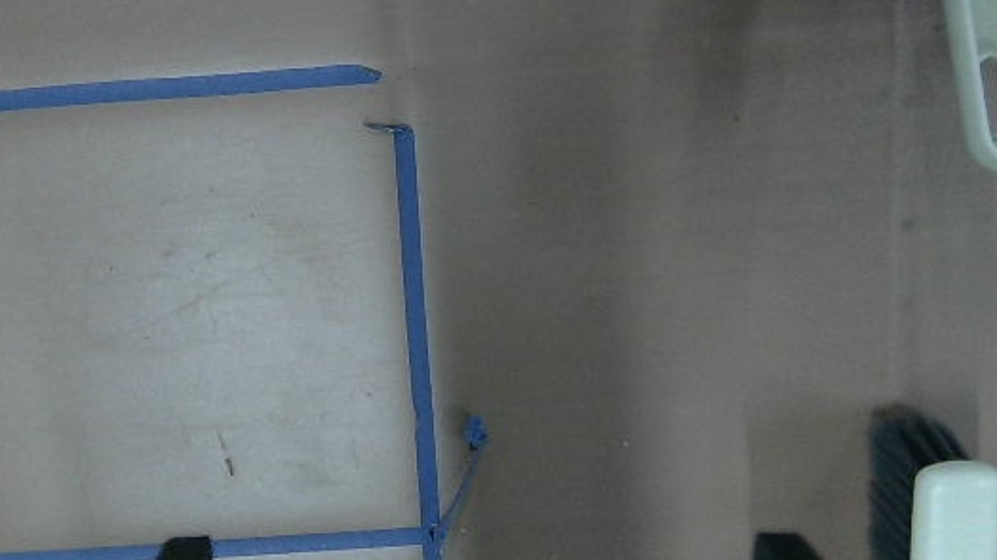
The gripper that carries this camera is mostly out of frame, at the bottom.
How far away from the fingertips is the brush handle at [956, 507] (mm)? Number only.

332

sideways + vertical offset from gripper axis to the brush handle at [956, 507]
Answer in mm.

right by 225 and down by 90

